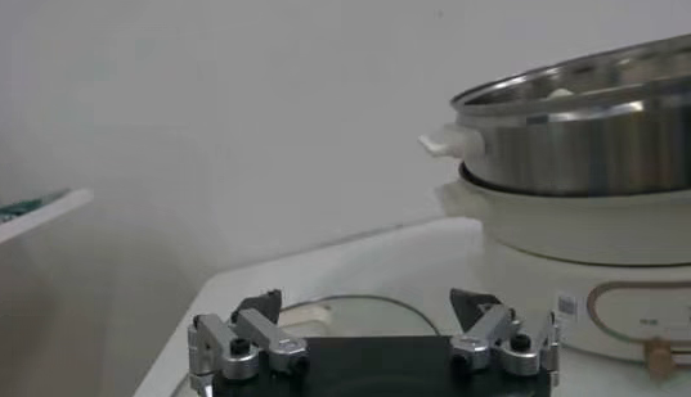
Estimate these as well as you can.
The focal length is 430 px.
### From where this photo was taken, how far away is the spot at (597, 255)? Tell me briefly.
It's roughly 31.5 centimeters from the lens.

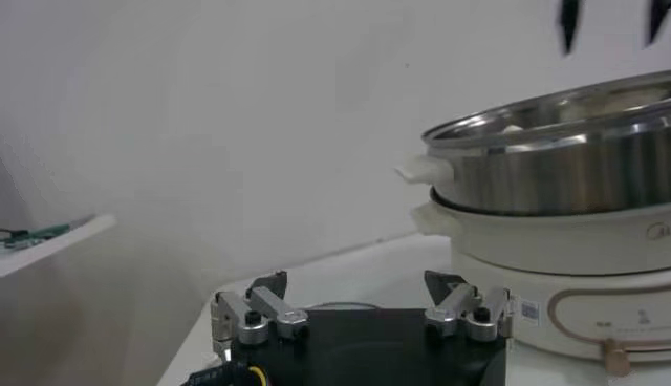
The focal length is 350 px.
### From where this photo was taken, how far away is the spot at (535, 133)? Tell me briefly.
It's roughly 26.8 centimeters from the lens.

